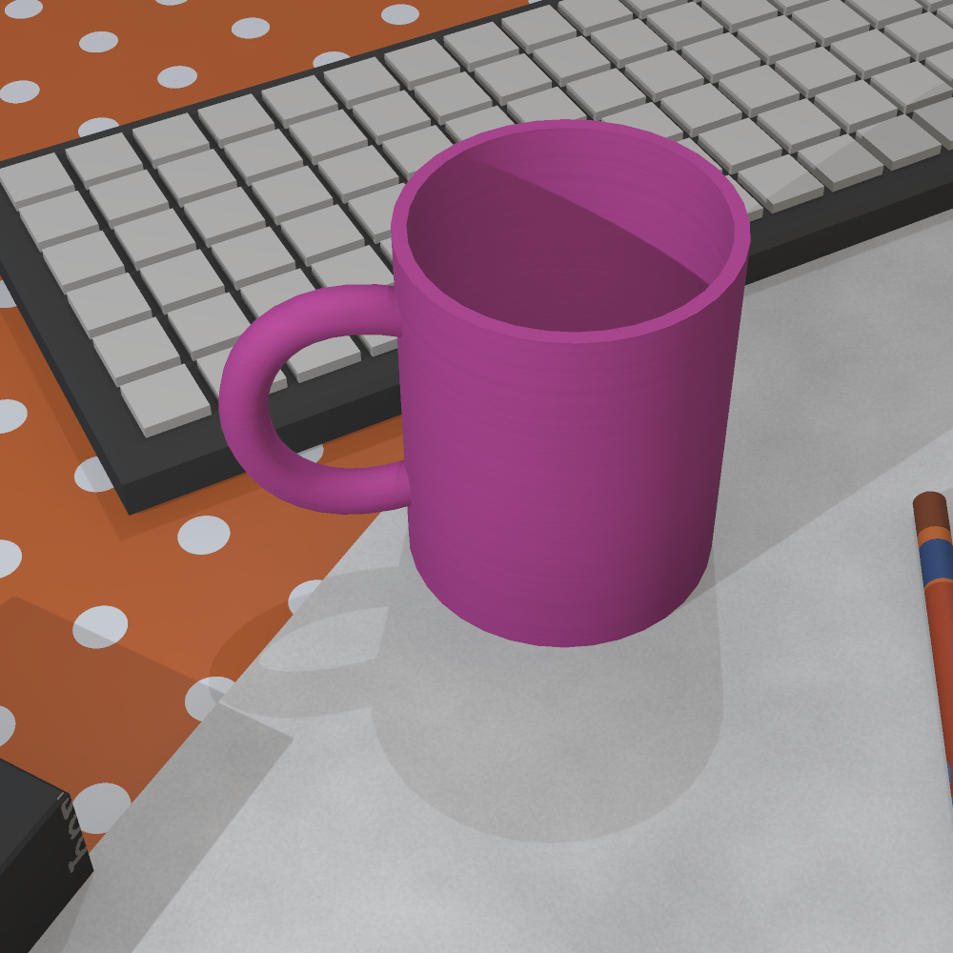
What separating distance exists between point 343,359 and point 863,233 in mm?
146

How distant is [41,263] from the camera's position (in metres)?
0.444

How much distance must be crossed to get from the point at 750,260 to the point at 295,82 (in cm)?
14.0

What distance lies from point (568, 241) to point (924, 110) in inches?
6.09

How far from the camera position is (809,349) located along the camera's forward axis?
1.430ft

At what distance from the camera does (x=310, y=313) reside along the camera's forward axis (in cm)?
33.4

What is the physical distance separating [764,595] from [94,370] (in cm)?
16.4

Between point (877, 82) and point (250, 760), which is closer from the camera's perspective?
point (250, 760)

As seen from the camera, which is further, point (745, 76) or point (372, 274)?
point (745, 76)

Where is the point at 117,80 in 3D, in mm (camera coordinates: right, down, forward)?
(-107, -118, 525)

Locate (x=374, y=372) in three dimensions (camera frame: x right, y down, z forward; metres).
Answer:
(-0.024, -0.025, 0.415)

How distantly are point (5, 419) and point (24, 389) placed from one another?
0.036 ft

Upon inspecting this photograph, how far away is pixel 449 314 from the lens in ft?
1.039

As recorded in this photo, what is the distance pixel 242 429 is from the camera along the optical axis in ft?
1.150

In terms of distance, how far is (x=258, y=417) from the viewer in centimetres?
35.0

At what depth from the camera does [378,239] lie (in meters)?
0.447

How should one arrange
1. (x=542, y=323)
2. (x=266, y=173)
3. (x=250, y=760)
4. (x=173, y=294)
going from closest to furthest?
(x=250, y=760), (x=542, y=323), (x=173, y=294), (x=266, y=173)

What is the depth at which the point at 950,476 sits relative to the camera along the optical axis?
15.95 inches

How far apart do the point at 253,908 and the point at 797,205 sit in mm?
233

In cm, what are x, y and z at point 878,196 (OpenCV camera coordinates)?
(10.4, -7.3, 45.9)

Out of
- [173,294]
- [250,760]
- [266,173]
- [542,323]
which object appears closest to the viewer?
[250,760]

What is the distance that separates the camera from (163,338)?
1.376 ft
